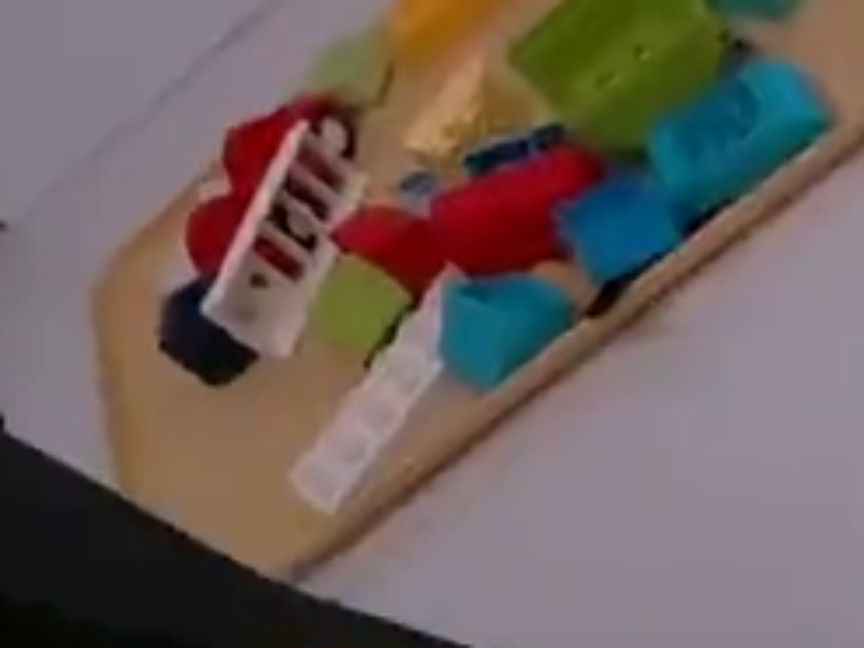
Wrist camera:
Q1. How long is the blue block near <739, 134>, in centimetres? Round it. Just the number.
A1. 6

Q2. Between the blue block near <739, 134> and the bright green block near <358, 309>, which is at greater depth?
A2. bright green block

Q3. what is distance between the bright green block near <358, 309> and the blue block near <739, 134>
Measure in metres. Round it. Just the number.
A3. 0.16

